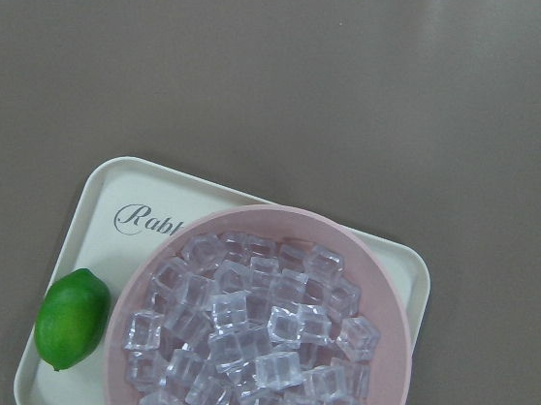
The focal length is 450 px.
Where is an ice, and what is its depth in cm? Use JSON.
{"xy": [143, 329], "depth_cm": 30.7}
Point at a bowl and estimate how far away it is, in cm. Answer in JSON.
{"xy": [272, 221], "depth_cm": 32.1}
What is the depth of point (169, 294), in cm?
31.9
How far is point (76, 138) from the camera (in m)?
0.375
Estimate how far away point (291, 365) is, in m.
0.294
